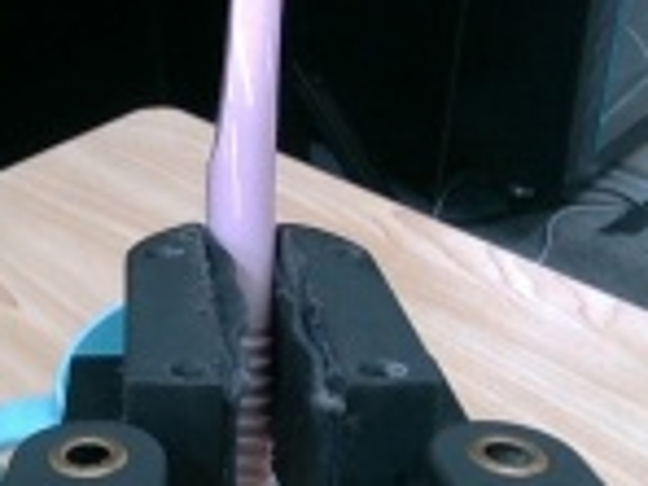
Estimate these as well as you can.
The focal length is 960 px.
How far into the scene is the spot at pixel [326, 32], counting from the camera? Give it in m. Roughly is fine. Estimated at 1.46 metres.
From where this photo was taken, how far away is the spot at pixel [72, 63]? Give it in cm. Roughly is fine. The camera is 114 centimetres from the spot at pixel [72, 63].
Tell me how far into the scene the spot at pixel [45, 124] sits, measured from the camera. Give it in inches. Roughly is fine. Maybe 45 inches.
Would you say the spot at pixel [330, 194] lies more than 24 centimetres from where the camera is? yes
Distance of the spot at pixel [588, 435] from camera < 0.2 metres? no
